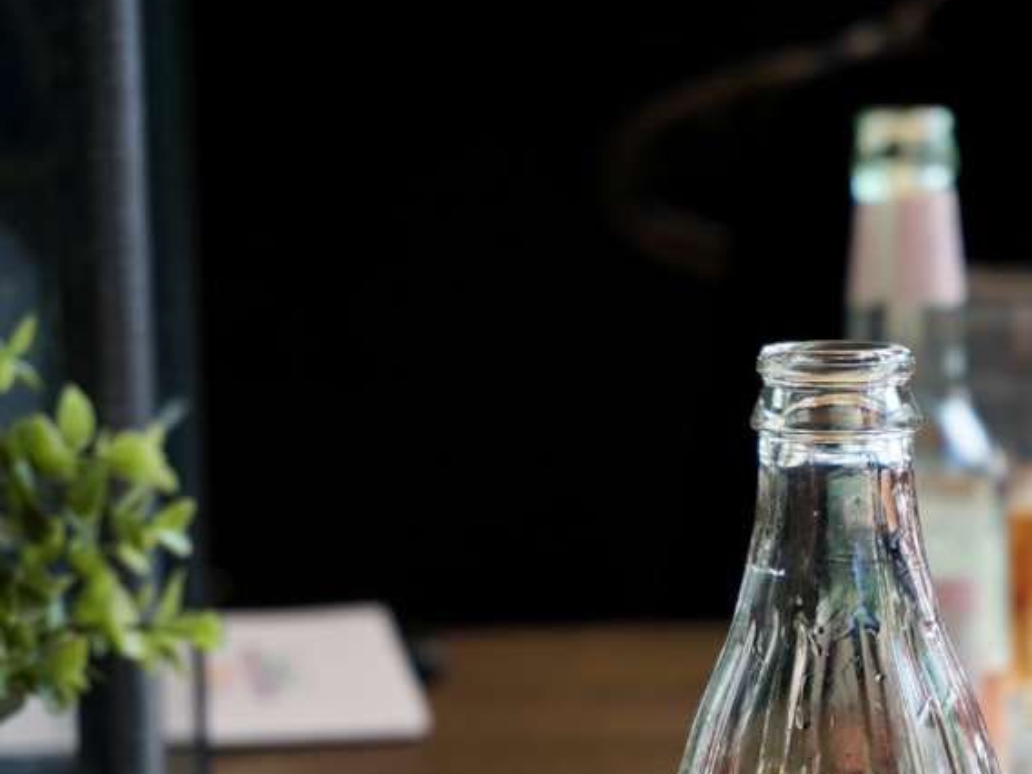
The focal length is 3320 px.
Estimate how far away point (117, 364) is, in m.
0.740
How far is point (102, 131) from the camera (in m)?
0.730
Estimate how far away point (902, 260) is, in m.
0.886
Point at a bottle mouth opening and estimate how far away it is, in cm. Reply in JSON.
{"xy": [836, 389], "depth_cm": 61.4}
